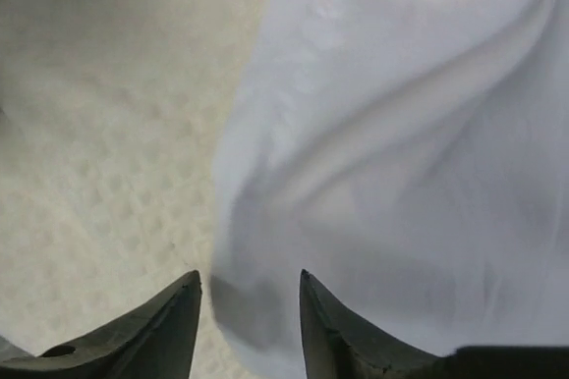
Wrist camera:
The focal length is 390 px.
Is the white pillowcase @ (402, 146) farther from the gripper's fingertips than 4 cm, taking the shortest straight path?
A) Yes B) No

A

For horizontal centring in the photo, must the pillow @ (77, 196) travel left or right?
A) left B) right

B

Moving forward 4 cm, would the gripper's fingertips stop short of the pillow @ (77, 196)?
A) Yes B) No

A

